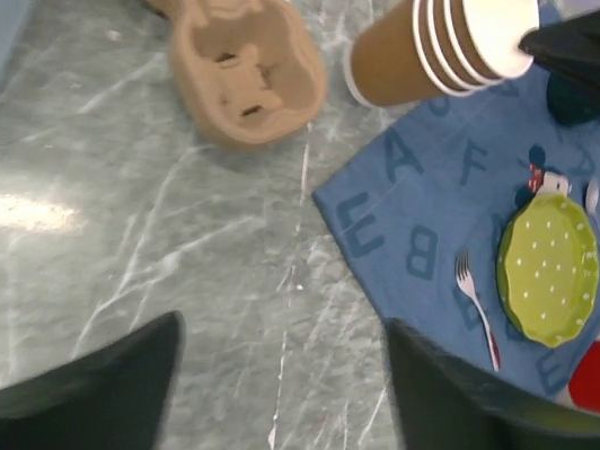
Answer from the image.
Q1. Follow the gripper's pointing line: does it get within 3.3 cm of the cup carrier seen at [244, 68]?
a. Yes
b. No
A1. b

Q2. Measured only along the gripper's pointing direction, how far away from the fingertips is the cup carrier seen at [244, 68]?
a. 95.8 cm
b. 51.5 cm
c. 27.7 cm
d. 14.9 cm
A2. c

